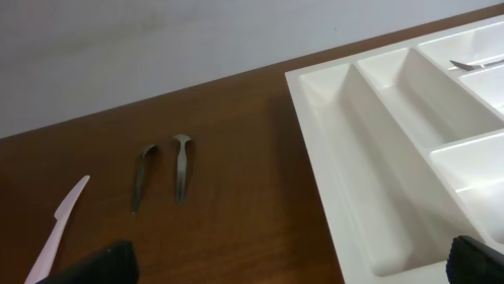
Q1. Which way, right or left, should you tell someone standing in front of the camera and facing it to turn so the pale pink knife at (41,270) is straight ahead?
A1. right

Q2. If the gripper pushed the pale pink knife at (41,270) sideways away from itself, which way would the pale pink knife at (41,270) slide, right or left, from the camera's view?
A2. left

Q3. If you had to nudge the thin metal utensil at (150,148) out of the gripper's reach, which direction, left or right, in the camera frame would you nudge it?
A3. left

